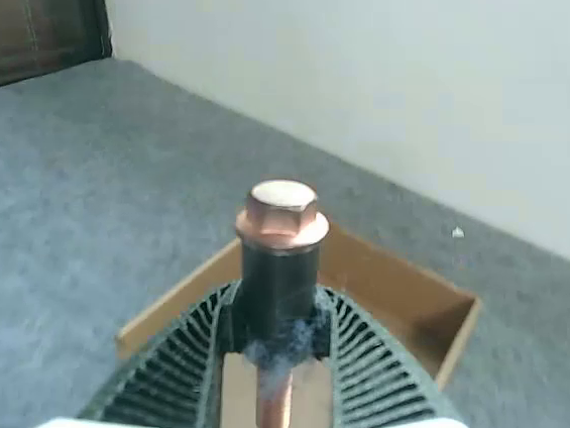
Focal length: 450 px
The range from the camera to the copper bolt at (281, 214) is 92 millimetres.
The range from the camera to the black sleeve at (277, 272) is 95 millimetres.
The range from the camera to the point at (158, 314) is 257 millimetres.
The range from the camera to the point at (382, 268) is 304 millimetres.
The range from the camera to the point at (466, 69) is 366 millimetres.
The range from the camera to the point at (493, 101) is 363 millimetres.
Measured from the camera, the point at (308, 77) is 469 millimetres away.
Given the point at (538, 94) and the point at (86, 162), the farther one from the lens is the point at (86, 162).
